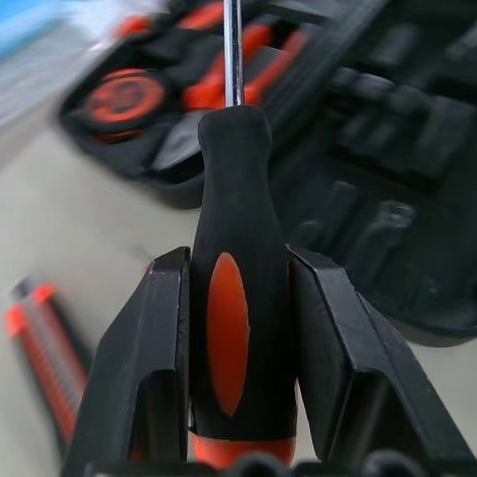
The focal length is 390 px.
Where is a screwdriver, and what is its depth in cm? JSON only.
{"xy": [240, 340], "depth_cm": 7.3}
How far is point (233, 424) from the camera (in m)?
0.072
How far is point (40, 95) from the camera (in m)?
0.309
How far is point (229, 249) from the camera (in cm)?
7.9
